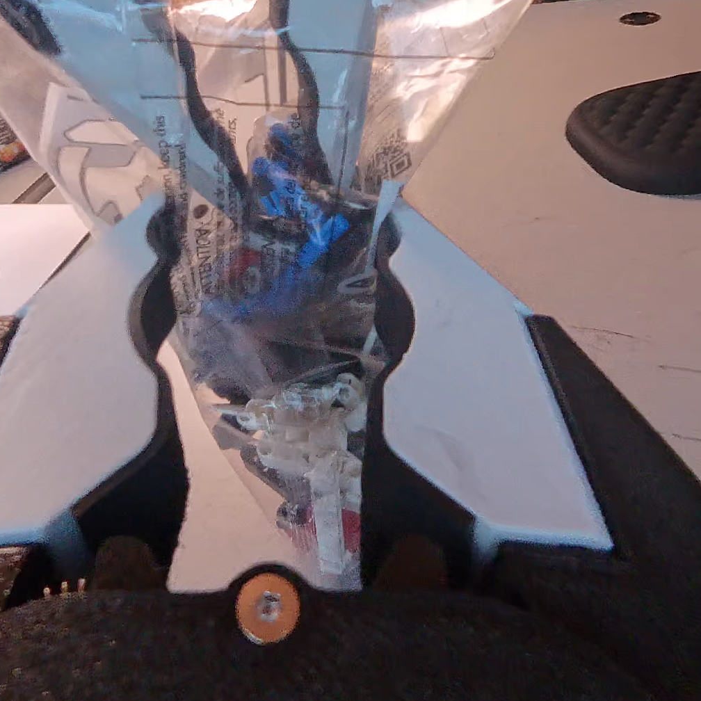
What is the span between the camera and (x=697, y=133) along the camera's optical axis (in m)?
0.373

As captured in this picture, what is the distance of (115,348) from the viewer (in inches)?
3.31

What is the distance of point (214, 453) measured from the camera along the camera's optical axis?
0.281 meters

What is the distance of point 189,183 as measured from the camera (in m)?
0.108

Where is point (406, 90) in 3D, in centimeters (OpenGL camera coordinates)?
(1.0, 5.1, -10.2)

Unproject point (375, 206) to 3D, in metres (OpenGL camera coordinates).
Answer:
(0.005, 0.032, -0.118)

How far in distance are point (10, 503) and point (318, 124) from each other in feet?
0.266

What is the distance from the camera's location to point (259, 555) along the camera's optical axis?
248mm

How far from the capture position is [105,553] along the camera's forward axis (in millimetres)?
61

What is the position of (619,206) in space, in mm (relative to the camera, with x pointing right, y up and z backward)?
(168, 97, -367)

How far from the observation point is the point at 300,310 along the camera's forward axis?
136mm

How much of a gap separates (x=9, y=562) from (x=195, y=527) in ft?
0.681

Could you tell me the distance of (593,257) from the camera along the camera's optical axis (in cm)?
34.0

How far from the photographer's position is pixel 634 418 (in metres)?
0.084
